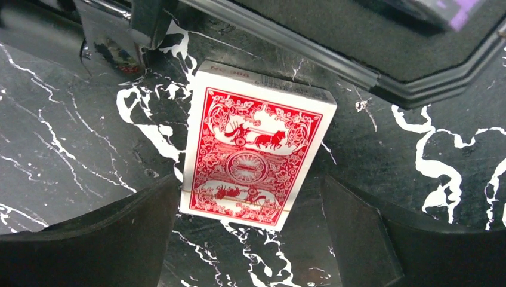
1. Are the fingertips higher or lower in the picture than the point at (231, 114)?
In the picture, the fingertips appear lower than the point at (231, 114).
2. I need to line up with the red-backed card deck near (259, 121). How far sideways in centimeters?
0.5 cm right or so.
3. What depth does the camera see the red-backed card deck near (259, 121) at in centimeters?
12.2 cm.
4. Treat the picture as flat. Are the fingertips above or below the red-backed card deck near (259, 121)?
The fingertips appear below the red-backed card deck near (259, 121) in the picture.
